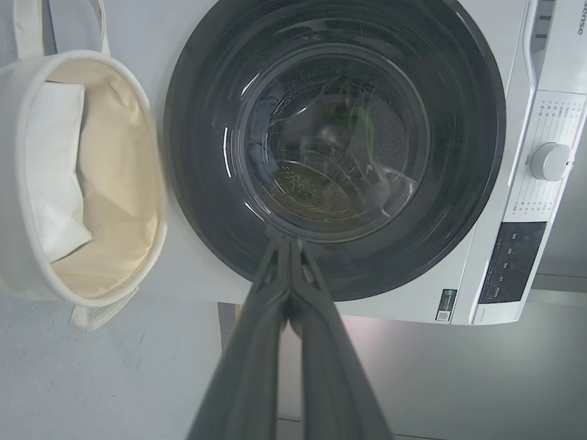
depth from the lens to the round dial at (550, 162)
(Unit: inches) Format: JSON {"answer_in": 16.8}
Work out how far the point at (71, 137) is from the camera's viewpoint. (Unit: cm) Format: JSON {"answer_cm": 39.0}
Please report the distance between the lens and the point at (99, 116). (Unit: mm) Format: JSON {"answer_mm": 392}
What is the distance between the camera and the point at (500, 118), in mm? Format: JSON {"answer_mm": 377}
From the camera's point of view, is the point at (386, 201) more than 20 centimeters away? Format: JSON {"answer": true}
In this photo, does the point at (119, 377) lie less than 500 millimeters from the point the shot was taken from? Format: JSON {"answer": false}
